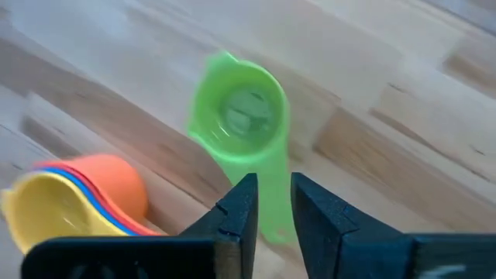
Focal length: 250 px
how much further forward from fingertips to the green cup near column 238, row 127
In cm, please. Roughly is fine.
9 centimeters.
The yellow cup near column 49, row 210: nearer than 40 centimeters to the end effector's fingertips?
Yes.
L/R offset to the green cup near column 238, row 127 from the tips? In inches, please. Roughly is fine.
Left: 1 inch.
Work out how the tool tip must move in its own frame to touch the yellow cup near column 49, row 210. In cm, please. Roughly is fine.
It's 17 centimeters to the left, 6 centimeters down and 6 centimeters forward.
